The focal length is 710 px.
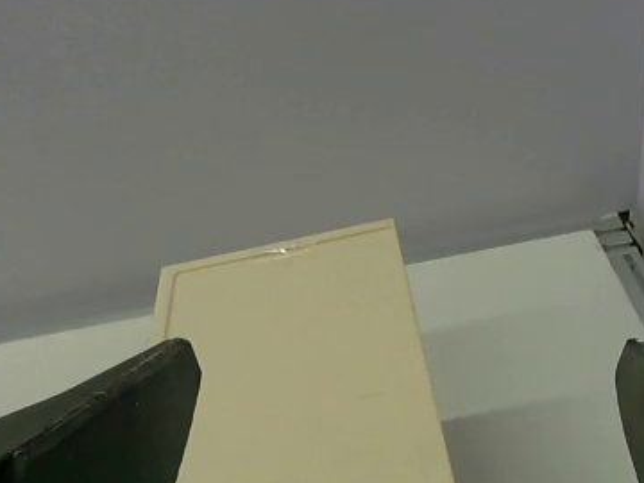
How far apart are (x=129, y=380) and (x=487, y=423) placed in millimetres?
557

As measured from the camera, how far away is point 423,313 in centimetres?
75.5

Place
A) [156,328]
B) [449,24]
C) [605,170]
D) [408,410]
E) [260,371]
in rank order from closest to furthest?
[408,410] → [260,371] → [156,328] → [449,24] → [605,170]

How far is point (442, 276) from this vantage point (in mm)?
793

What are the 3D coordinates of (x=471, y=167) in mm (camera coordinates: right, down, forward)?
(166, -82, 772)

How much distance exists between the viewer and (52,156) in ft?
2.46

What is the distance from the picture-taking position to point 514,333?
70.3 centimetres

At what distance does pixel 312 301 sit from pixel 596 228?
1.595 ft

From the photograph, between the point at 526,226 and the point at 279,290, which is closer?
the point at 279,290

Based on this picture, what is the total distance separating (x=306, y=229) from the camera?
2.708 feet

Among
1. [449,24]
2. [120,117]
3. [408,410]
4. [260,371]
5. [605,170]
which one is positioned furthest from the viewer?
[605,170]

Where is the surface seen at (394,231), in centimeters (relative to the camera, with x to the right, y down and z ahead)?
(5.1, -0.7, 49.1)

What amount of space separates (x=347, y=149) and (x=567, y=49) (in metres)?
0.25

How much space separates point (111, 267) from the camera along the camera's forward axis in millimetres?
856

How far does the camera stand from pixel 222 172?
0.77 m

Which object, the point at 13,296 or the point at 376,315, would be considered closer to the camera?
the point at 376,315

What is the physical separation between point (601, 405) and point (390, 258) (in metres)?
0.28

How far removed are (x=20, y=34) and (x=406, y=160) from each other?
38.6cm

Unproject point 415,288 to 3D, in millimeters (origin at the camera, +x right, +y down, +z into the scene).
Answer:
(107, 54, 789)

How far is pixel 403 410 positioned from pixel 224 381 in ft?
0.37

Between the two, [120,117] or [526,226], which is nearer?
[120,117]

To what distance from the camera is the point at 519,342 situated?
69.1 cm

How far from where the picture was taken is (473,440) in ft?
2.02
